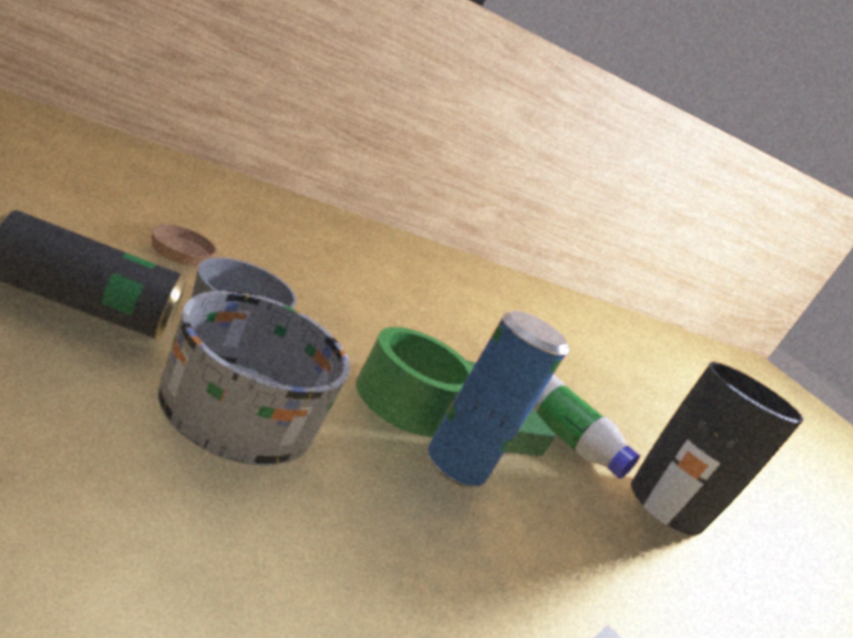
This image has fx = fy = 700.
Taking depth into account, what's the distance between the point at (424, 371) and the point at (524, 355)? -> 0.167 metres
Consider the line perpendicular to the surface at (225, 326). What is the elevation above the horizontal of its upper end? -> 2 deg
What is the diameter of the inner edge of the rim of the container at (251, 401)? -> 0.111 metres
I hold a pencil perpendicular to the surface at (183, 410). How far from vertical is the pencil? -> 88 deg
